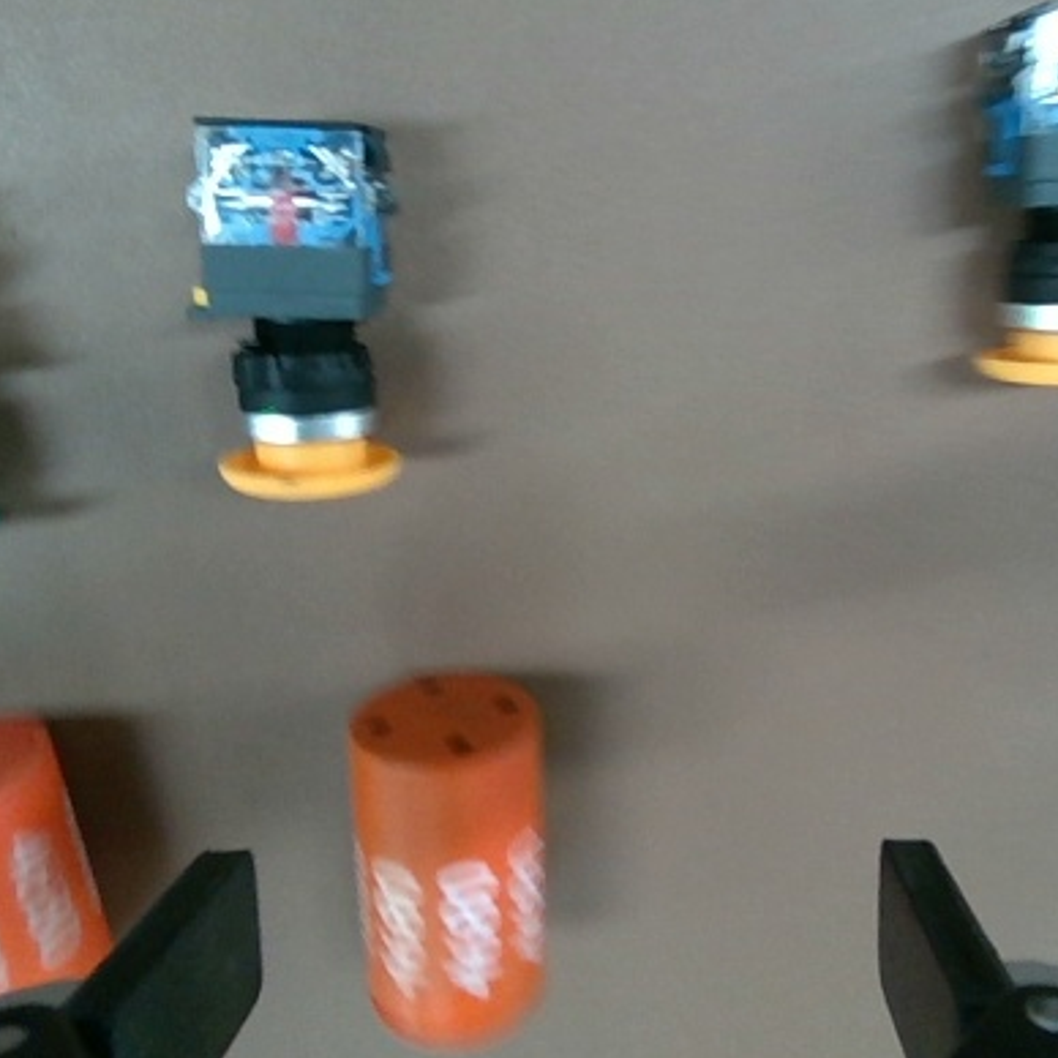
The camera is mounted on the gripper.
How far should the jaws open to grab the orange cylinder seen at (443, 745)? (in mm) Around 43 mm
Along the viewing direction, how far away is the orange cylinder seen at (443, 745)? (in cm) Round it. Around 25 cm
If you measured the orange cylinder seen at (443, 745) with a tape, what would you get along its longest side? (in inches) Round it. Around 4 in
